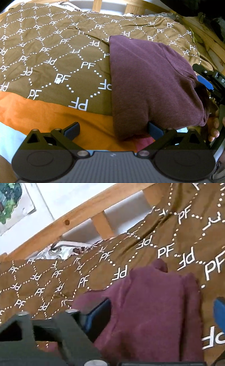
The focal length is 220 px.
Measured from the camera, the closer of the wooden bed rail @ (70, 217) and the spot at (219, 288) is the spot at (219, 288).
A straight line from the spot at (164, 185) to the spot at (144, 249) would be 11.4 inches long.
By my estimate, the spot at (106, 198) is 26.2 inches from the camera.
From the camera's viewpoint, the farther of the spot at (144, 249) and the spot at (164, 185) is the spot at (164, 185).
From the viewpoint of this photo, the spot at (13, 328) is 3.3 inches away.
Along the camera's viewing axis, the spot at (58, 288) is 22.0 inches out.
The actual distance between the spot at (13, 328) and the wooden bed rail @ (70, 217) is close to 27.0 inches.
